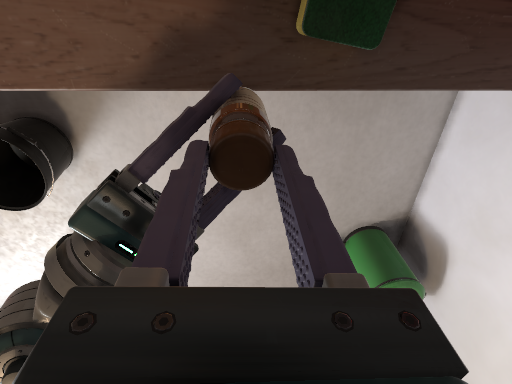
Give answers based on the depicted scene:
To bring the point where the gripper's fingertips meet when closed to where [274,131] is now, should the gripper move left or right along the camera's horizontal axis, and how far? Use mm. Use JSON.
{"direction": "right", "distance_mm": 24}

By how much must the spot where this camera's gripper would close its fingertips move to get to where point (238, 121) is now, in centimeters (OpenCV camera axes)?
(-0.1, -1.8, -0.8)

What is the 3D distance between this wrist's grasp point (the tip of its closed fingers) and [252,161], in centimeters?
1.4

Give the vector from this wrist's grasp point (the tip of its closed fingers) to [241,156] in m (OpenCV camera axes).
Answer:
(0.001, 0.003, -0.013)

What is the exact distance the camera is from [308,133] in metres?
1.135

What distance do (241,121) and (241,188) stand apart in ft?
0.128

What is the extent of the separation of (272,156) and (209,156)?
0.035 meters

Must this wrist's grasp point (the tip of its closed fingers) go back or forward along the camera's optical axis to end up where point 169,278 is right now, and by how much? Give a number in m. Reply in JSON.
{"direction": "back", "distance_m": 0.090}

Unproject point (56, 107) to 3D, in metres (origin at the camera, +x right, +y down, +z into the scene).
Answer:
(-0.743, -0.315, 1.018)

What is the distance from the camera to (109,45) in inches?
9.17

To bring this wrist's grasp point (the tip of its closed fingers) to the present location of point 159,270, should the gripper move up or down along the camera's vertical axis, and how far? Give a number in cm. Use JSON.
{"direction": "down", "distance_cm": 4.4}

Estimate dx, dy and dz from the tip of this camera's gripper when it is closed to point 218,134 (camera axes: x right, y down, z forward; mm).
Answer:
(-12, -10, -13)

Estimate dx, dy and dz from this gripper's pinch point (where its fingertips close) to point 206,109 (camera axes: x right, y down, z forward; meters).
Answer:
(-0.025, -0.035, 0.023)

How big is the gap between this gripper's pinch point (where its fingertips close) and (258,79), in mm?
122

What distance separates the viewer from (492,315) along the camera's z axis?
953 mm

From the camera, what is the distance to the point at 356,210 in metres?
1.372

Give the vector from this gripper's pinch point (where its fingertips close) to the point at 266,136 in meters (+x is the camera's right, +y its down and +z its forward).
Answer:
(0.015, -0.010, -0.009)

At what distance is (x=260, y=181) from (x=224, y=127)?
0.123ft

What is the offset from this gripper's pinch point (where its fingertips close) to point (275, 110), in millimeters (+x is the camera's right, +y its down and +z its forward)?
(86, -298, 908)

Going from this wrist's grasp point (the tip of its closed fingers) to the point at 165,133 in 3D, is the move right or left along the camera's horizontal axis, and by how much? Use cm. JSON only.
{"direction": "left", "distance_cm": 5.3}
